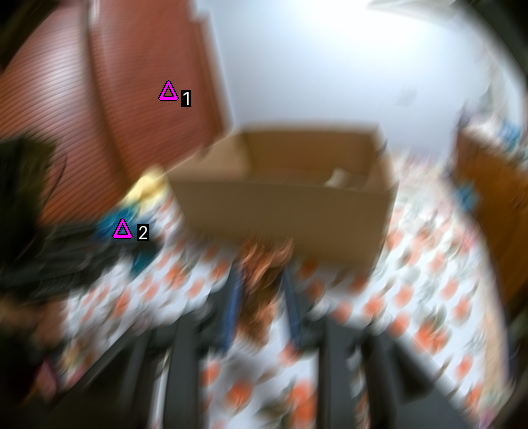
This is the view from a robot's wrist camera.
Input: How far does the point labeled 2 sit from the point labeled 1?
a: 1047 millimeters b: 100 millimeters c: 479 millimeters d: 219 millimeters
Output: a
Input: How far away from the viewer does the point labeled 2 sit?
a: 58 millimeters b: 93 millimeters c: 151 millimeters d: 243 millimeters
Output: c
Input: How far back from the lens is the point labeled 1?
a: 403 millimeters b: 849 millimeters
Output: b
